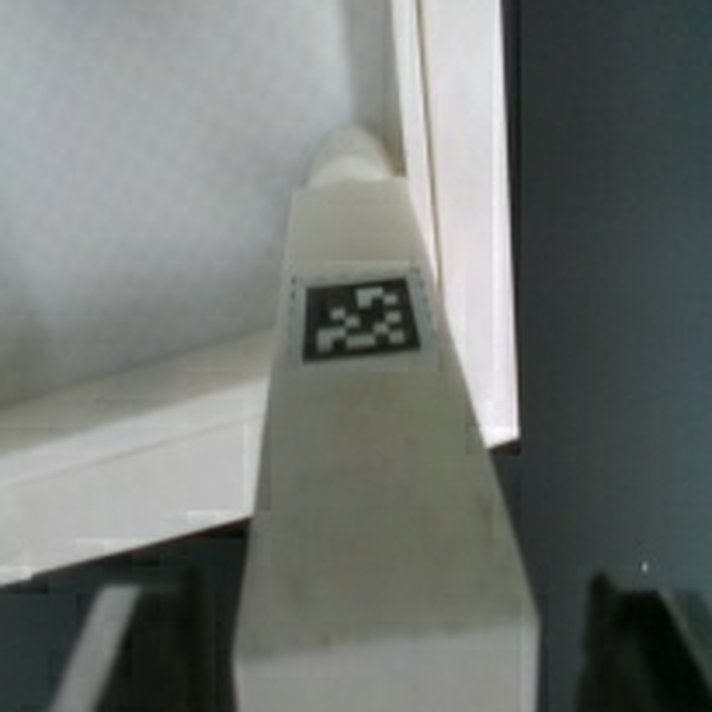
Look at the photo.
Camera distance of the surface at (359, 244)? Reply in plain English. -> The distance between the lens and the surface at (359, 244) is 12.0 cm.
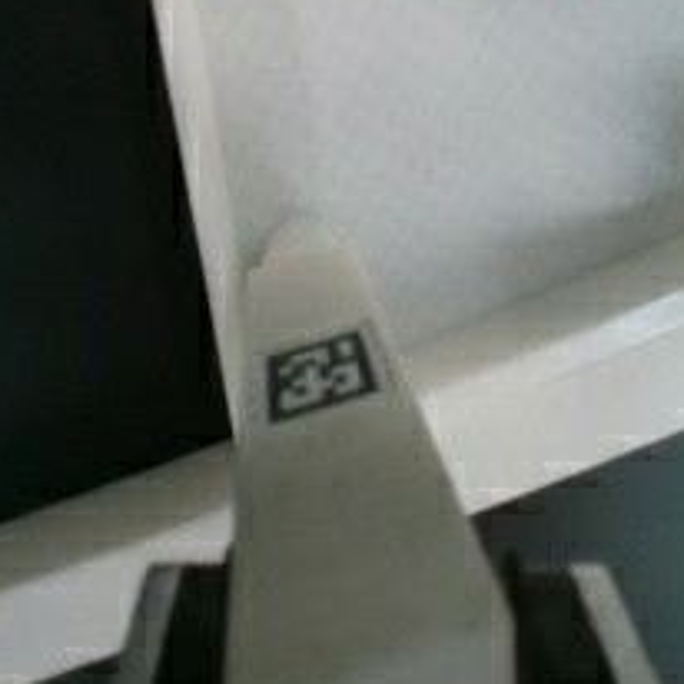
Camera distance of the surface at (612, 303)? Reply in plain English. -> The distance between the lens and the surface at (612, 303) is 17.1 cm.
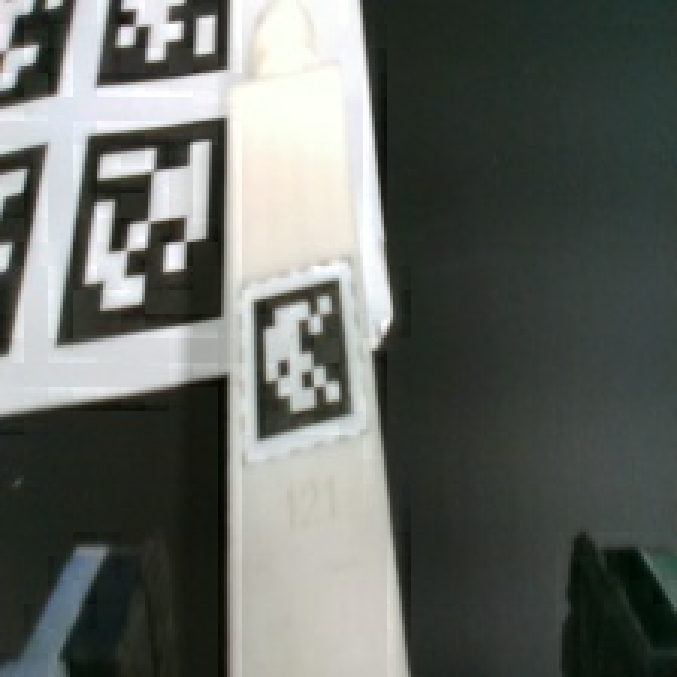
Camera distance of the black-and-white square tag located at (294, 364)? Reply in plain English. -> The distance between the lens and the black-and-white square tag located at (294, 364) is 9.9 cm.
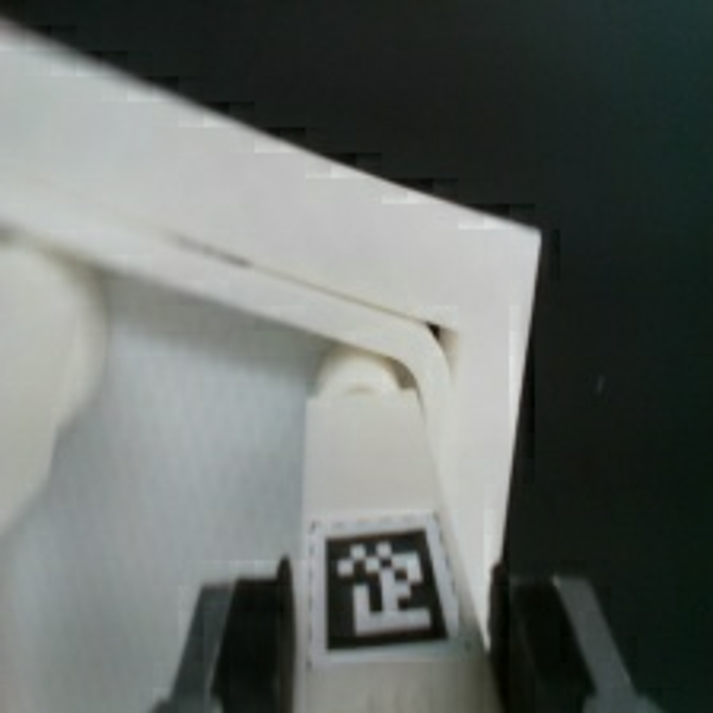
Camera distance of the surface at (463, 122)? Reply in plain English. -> The distance between the lens and the surface at (463, 122) is 17.3 cm.
